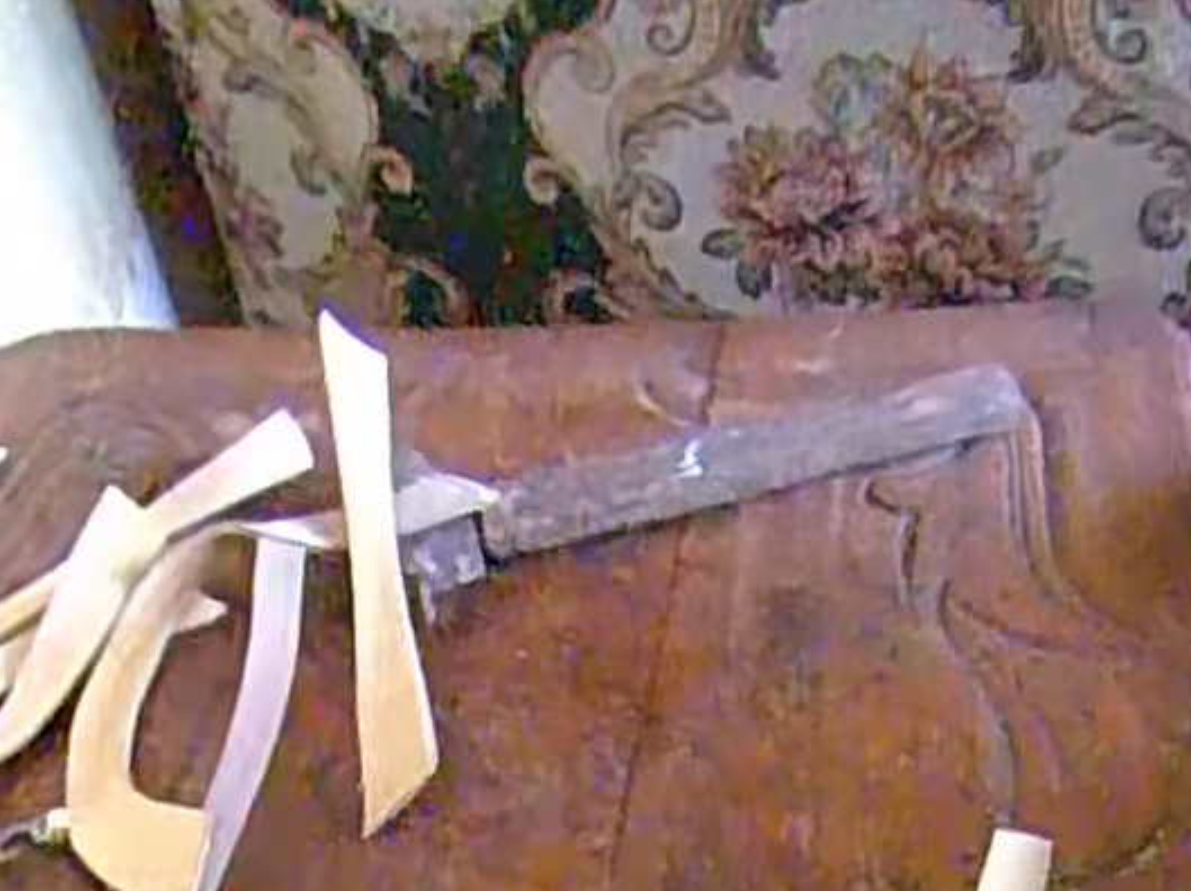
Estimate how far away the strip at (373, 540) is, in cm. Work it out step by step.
Endpoints: (326, 308), (373, 836)
Real size: about 15.1 cm
Size in pixels = sqrt((373 - 326)^2 + (836 - 308)^2) = 530 px
Focal length: about 1580 px
Depth = focal length * real size / size in pixels = 1580 * 15.1 / 530 = 45.0 cm
